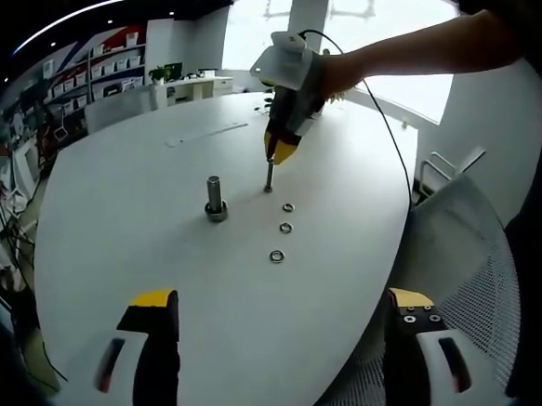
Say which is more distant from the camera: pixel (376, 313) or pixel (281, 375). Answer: pixel (376, 313)
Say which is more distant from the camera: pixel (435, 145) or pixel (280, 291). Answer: pixel (435, 145)
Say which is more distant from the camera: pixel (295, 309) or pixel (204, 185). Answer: pixel (204, 185)
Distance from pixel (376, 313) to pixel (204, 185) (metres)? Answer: 0.344
